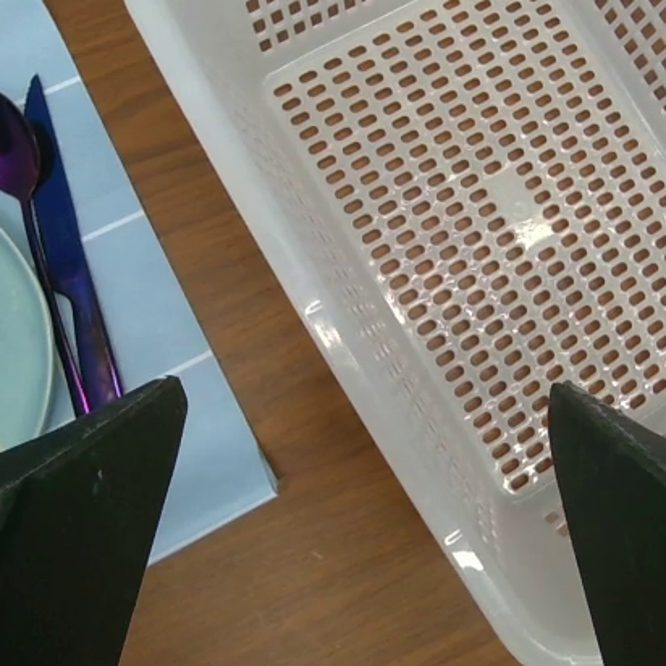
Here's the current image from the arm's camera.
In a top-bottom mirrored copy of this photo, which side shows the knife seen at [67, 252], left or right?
Left
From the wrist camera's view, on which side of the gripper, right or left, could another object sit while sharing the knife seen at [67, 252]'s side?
Left
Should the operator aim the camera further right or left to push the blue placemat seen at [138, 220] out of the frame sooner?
Right
